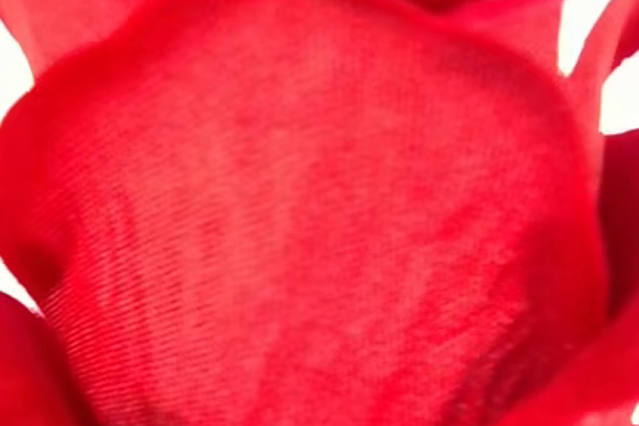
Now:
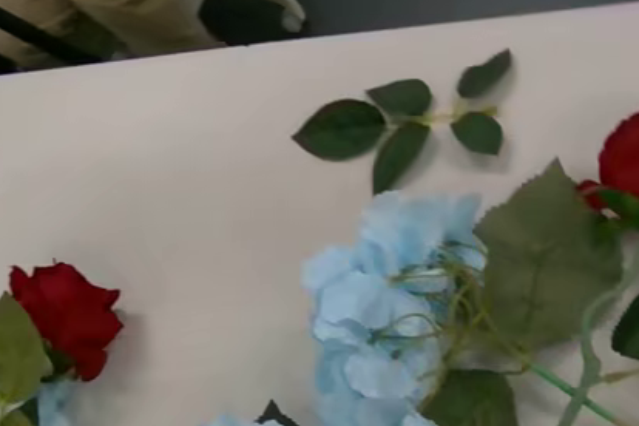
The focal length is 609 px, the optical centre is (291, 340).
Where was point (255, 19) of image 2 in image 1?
out of view
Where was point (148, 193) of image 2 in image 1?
out of view
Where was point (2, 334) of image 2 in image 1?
out of view
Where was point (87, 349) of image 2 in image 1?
out of view
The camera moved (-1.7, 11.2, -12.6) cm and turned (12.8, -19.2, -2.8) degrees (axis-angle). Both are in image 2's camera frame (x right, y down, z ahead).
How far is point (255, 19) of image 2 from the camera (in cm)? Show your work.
Match in image 1: out of view, so can't triangulate
Depth by eye: about 177.7 cm
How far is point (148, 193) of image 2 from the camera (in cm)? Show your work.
Match in image 1: out of view, so can't triangulate
Depth by eye: about 51.7 cm
